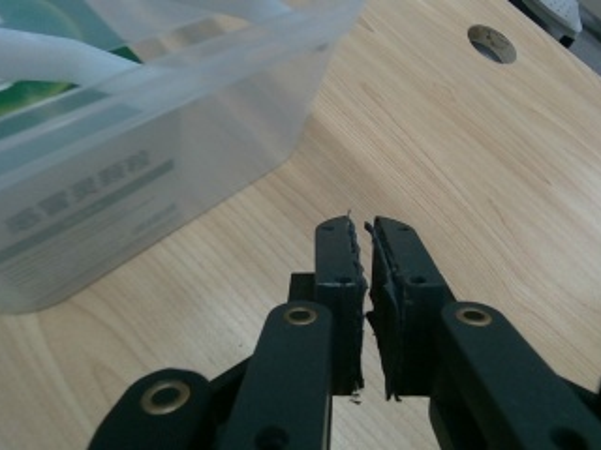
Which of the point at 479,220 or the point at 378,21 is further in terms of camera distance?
the point at 378,21

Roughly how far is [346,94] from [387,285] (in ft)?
0.701

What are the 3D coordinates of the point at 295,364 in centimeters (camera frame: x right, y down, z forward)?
(-0.1, 2.0, 5.9)

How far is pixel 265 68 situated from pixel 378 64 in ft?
0.567

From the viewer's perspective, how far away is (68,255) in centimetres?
15.2

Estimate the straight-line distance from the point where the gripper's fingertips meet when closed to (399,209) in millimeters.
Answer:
131

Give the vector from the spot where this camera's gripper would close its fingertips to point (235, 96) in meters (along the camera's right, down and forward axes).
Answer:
(-0.039, -0.054, 0.040)

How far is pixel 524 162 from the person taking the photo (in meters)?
0.281

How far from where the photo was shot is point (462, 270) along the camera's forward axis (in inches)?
8.81

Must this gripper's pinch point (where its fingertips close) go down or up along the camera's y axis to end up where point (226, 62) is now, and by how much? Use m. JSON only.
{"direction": "up", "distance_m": 0.057}

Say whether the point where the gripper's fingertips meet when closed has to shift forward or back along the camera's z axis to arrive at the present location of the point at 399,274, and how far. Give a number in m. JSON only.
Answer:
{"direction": "back", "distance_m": 0.032}

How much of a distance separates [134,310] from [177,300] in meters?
0.017

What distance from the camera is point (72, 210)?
0.136 m

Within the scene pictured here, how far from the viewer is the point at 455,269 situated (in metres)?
0.223

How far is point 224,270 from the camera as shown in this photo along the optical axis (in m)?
0.193

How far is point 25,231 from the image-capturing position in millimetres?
127

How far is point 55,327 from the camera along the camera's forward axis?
0.167 metres

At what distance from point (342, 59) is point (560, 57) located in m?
0.232

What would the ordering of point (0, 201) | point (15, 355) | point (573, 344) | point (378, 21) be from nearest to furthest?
point (0, 201), point (15, 355), point (573, 344), point (378, 21)

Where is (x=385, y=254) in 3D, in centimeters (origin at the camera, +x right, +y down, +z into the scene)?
(1.9, 0.7, 9.1)

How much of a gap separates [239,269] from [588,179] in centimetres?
26.8

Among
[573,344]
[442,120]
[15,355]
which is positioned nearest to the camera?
[15,355]

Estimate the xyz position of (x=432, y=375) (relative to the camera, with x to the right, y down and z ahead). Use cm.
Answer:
(2.5, 2.8, 7.4)

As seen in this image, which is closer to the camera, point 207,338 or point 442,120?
point 207,338

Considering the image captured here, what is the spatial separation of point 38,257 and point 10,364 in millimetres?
48

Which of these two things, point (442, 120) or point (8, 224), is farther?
point (442, 120)

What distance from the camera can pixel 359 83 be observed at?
28.0 cm
